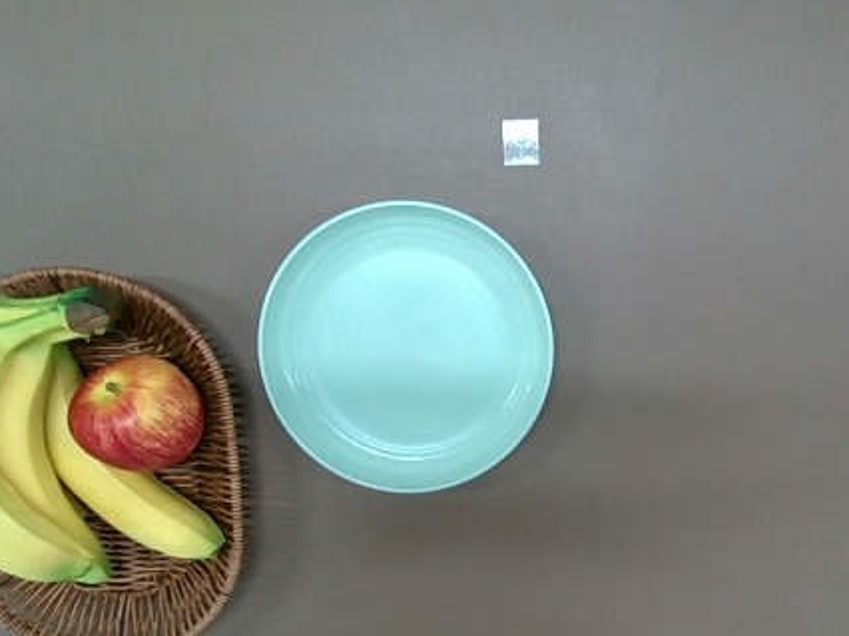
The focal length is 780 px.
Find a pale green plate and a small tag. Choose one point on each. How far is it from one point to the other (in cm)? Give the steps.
Pale green plate: pixel (405, 349), depth ~ 53.7 cm
Small tag: pixel (521, 142), depth ~ 51.9 cm
Gap across the image ~ 16.0 cm
Depth gap = 53.7 - 51.9 = 1.8 cm
Total distance = sqrt(gap across the image**2 + depth gap**2) = sqrt(16.0**2 + 1.8**2) = 16.1 cm
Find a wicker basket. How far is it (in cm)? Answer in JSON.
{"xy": [142, 623], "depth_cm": 55.6}
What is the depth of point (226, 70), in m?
0.506
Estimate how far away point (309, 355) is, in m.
0.533
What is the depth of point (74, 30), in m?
0.500
